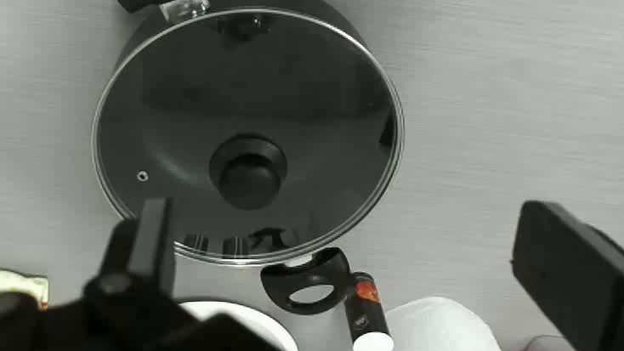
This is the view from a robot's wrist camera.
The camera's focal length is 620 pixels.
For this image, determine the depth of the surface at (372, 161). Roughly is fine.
about 21 inches
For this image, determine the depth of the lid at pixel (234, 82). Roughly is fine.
about 19 inches
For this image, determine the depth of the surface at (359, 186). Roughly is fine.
about 21 inches
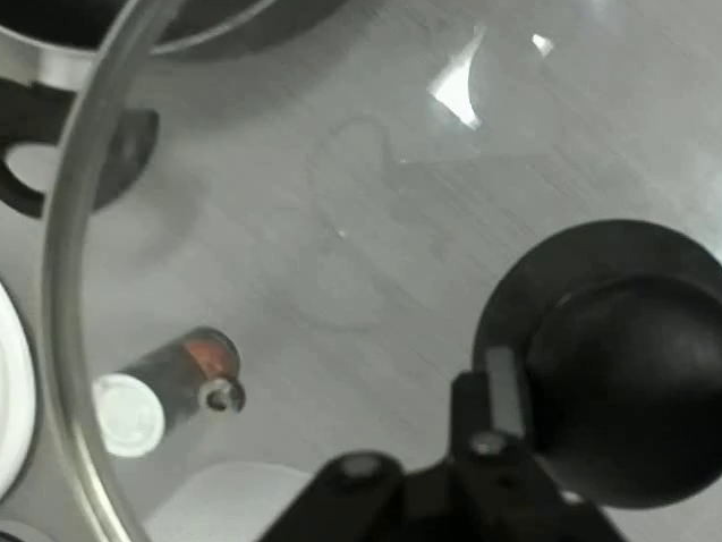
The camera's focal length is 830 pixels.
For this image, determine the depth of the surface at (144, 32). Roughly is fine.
about 8 inches
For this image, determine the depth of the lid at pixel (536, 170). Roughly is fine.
about 17 inches
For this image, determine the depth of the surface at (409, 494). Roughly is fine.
about 5 inches
